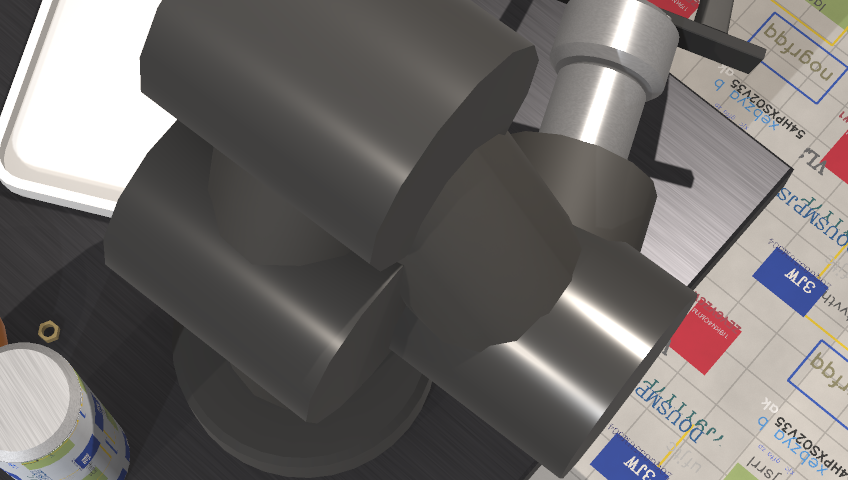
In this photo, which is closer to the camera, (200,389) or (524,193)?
(524,193)

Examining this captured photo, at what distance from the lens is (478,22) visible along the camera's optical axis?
58.0 centimetres

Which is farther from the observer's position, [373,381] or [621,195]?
[373,381]

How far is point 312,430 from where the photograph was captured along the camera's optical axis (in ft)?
2.631

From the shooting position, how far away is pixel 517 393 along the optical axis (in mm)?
683

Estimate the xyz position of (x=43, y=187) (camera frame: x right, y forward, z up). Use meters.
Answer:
(-0.200, 0.866, 0.028)

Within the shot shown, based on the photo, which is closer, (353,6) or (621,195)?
(353,6)

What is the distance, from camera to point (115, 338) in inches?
33.59

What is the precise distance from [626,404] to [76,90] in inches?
28.68

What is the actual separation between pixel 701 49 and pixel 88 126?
1.092 feet

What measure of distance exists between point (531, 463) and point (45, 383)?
256 millimetres

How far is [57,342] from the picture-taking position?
852 millimetres

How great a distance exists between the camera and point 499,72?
57.4cm

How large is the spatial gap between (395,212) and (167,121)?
345mm

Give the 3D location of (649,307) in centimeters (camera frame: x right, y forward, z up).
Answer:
(9.3, 67.9, -2.8)

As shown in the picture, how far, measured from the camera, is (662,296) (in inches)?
26.97

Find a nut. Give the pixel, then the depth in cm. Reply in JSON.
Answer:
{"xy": [44, 327], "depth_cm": 85.2}

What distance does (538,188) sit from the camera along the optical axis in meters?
0.661
